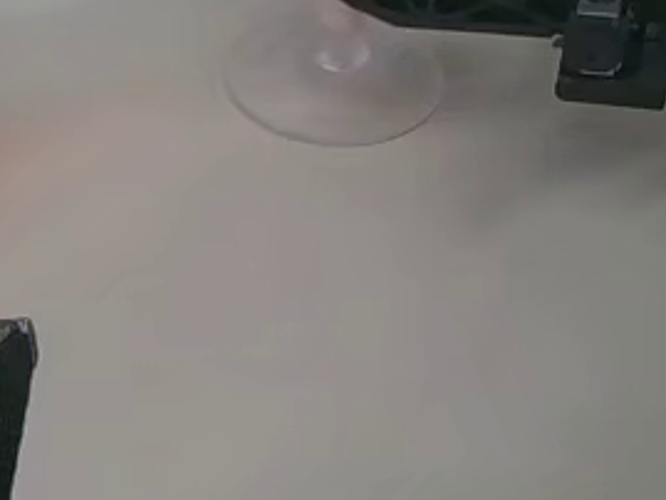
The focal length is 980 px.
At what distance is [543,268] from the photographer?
0.812 feet

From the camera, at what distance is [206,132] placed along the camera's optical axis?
27.7 cm

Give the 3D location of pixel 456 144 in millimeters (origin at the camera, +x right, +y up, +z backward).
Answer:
(35, 30, -281)

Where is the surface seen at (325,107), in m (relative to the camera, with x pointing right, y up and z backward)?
(-0.002, 0.042, -0.288)

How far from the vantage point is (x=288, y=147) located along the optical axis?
0.275 metres

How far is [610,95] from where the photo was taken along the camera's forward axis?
0.231m

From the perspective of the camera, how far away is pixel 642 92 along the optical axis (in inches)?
9.06

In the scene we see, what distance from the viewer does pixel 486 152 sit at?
279 mm

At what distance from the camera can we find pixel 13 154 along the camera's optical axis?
265mm

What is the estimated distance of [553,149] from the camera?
281mm

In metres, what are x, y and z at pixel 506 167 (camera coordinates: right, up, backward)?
(0.048, 0.023, -0.275)

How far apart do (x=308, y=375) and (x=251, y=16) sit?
0.146 meters

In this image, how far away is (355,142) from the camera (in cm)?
27.8
